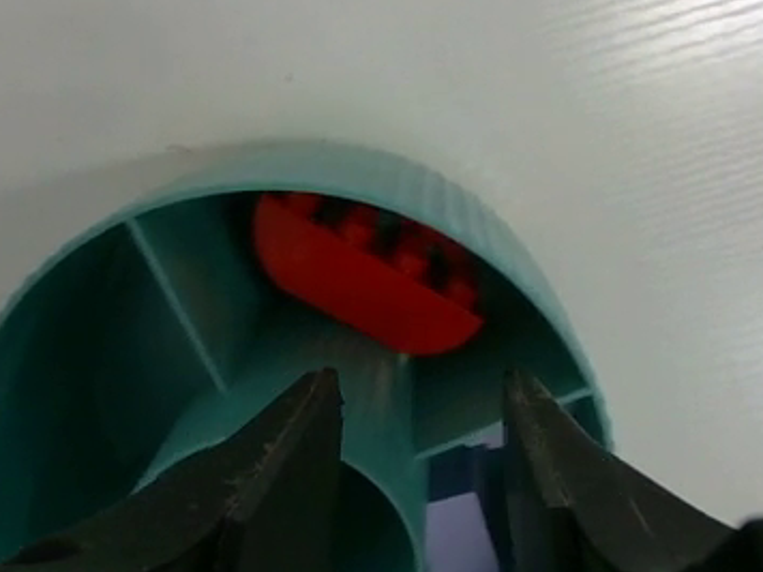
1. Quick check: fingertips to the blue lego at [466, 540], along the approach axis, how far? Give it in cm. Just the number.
1.5
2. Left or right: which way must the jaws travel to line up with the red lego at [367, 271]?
left
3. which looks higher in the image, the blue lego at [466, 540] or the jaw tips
the jaw tips
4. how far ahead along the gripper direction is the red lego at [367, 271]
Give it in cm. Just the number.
5.7
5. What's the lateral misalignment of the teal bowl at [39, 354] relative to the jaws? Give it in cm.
left by 9.7
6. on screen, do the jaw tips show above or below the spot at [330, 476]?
above
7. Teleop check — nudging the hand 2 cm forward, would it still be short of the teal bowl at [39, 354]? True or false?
true
